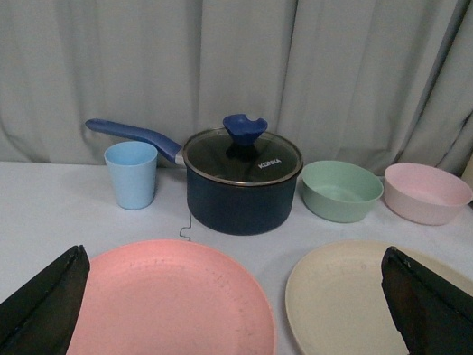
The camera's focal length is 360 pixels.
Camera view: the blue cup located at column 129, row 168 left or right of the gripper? left
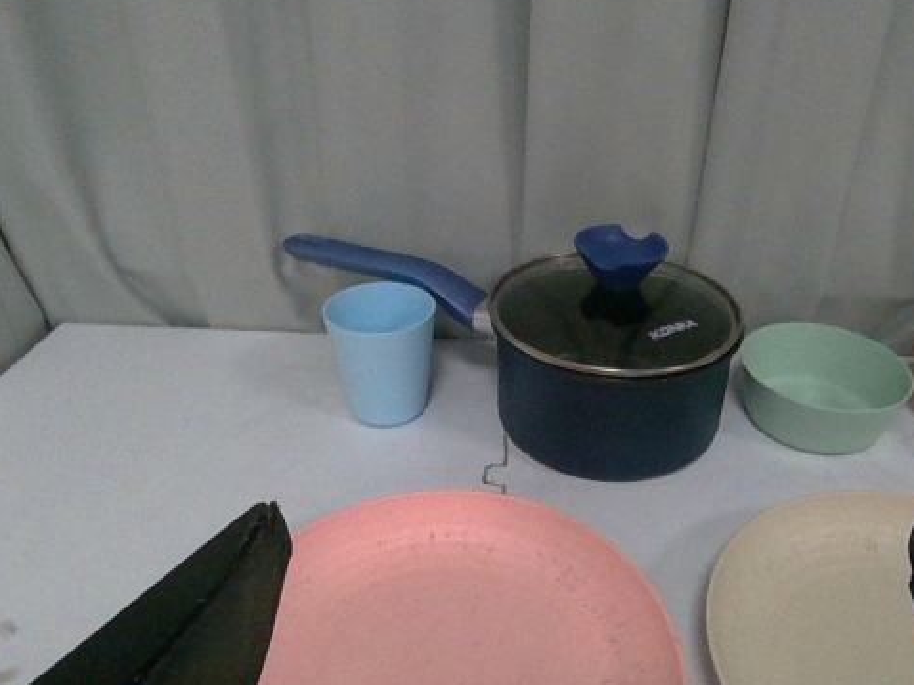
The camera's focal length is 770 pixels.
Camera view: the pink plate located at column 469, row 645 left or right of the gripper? left
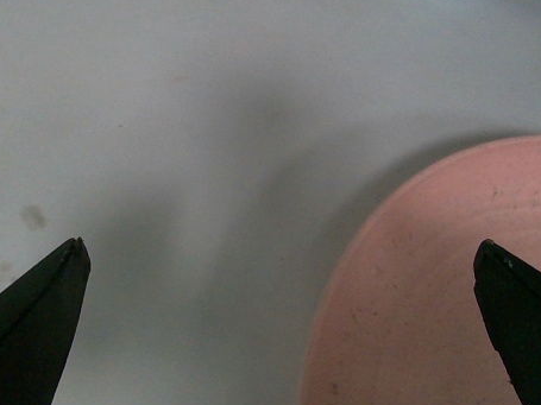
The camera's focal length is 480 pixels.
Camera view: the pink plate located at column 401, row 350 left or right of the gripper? right
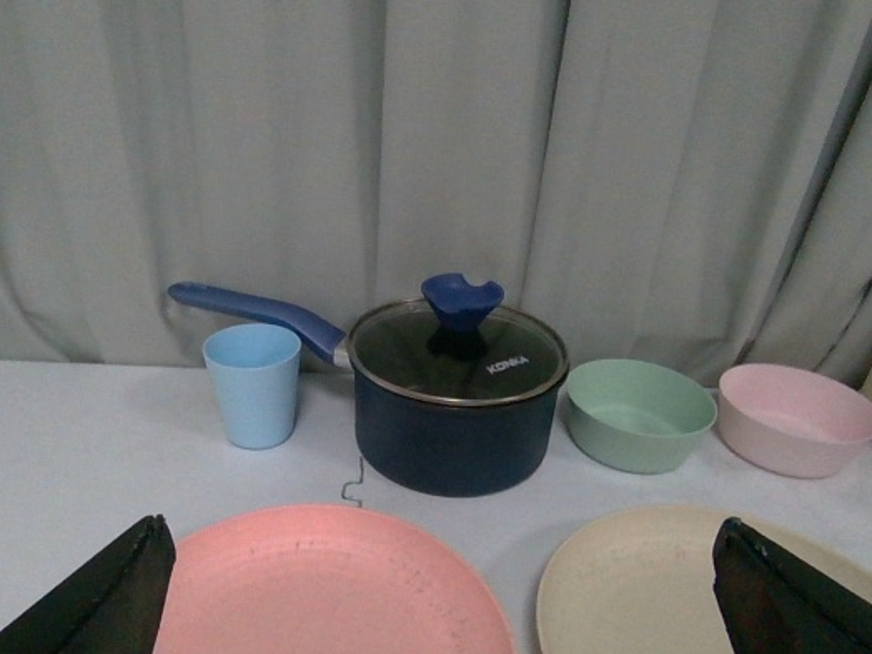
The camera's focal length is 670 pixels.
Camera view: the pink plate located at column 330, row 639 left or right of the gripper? left
